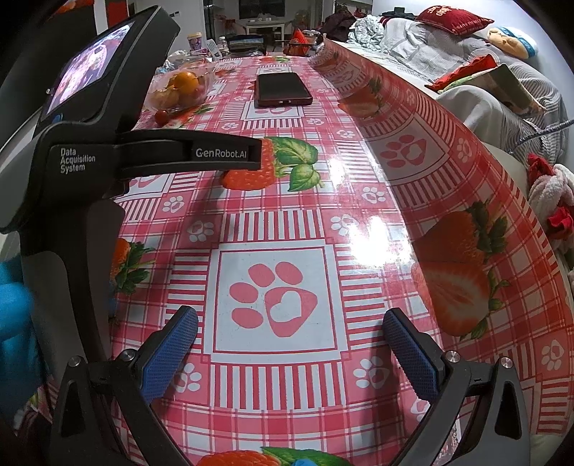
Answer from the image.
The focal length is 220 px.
How far away does the spot at pixel (300, 427) sit from the point where this was shot? Tell me briefly.
Somewhere near 7.7 cm.
Would the spot at pixel (193, 340) be more than 20 cm from the camera in this shot?
No
is the spot at pixel (235, 249) further away than 20 cm from cam
No
Work out how far the spot at pixel (424, 262) is from the camera's viewpoint. Tell me briefly.
Around 12.3 cm.
I want to know how far the spot at pixel (142, 338) is from the camera. Tell me briefly.
Somewhere near 9.9 cm.
How far apart are the spot at pixel (246, 403) and the spot at pixel (424, 262) in real space, point to point? Answer in a sentence.
It comes to 13.1 cm.
